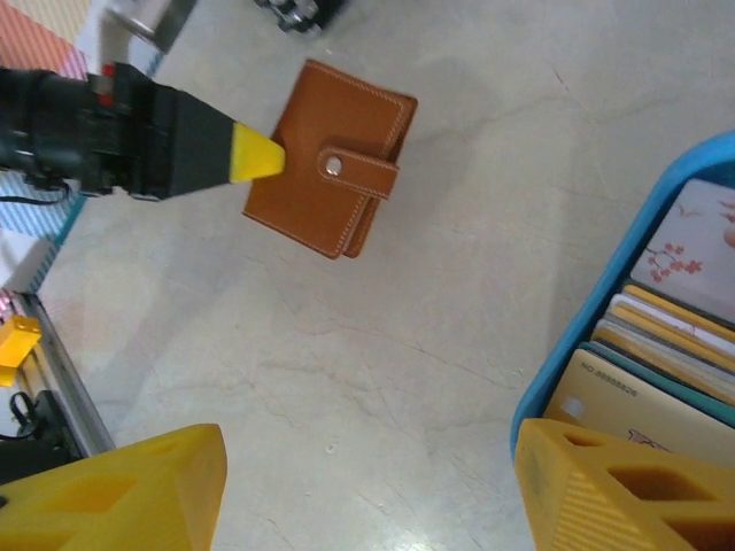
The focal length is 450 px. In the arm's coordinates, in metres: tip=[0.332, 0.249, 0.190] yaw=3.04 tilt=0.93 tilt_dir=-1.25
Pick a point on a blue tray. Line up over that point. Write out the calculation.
Blue tray: pixel (708, 161)
Spot straight below the gripper: (530, 444)
Error right in the picture ≈ 0.099 m
Error up in the picture ≈ 0.118 m
Picture right, in the arm's axes = (cos(yaw), sin(yaw)) = (cos(3.04), sin(3.04)) = (-0.995, 0.101)
Picture up, in the arm's axes = (-sin(yaw), cos(yaw)) = (-0.101, -0.995)
Move = error right * picture right + error up * picture up = 0.099 * (-0.995, 0.101) + 0.118 * (-0.101, -0.995) = (-0.110, -0.107) m
Goal = tip + move = (0.332, 0.249) + (-0.110, -0.107) = (0.222, 0.142) m
Distance to move = sqrt((-0.110)^2 + (-0.107)^2) = 0.153 m
Already lined up (within 0.02 m)? 0.153 >= 0.02, so no
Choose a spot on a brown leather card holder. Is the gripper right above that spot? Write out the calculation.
Brown leather card holder: pixel (342, 126)
Spot straight below the gripper: (530, 444)
Error right in the picture ≈ -0.070 m
Error up in the picture ≈ 0.178 m
Picture right, in the arm's axes = (cos(yaw), sin(yaw)) = (cos(3.04), sin(3.04)) = (-0.995, 0.101)
Picture up, in the arm's axes = (-sin(yaw), cos(yaw)) = (-0.101, -0.995)
Move = error right * picture right + error up * picture up = -0.070 * (-0.995, 0.101) + 0.178 * (-0.101, -0.995) = (0.052, -0.184) m
Goal = tip + move = (0.332, 0.249) + (0.052, -0.184) = (0.384, 0.065) m
Distance to move = sqrt(0.052^2 + (-0.184)^2) = 0.191 m
Lined up (within 0.02 m)? 0.191 >= 0.02, so no
